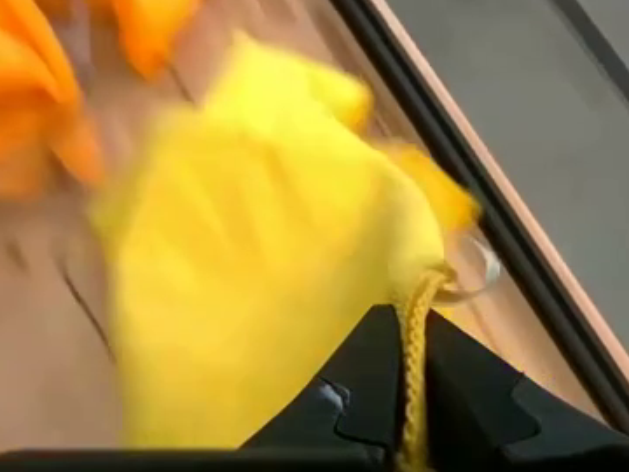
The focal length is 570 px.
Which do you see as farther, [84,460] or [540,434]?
[540,434]

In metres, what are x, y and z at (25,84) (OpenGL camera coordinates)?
(-0.157, 0.082, -0.323)

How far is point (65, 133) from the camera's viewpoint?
0.352m

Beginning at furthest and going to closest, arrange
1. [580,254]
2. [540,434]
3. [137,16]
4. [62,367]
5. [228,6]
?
[580,254] → [228,6] → [137,16] → [62,367] → [540,434]

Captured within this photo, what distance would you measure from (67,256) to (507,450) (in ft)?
1.151

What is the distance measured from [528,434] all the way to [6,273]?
0.362 metres

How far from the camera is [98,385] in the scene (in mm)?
339

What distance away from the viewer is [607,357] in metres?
0.354

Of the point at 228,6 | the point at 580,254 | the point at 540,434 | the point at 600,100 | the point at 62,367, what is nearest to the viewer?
the point at 540,434

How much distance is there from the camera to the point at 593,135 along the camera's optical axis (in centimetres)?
144.8

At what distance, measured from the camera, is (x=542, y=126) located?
1.440 m

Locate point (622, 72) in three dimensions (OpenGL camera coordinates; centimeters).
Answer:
(86.6, 45.9, -153.4)

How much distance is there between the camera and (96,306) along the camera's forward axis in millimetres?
355

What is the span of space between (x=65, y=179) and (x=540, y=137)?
130.4 cm

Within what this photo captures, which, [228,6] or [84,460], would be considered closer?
[84,460]

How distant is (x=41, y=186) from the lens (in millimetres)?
364

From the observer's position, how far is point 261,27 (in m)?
0.440

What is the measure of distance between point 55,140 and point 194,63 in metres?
0.119

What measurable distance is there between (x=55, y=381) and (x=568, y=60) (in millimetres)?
1571

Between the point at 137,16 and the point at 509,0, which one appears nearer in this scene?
the point at 137,16

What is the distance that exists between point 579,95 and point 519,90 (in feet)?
0.565

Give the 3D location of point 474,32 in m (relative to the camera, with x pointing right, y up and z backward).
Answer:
(0.437, 0.555, -1.527)

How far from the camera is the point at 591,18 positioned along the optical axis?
1592mm
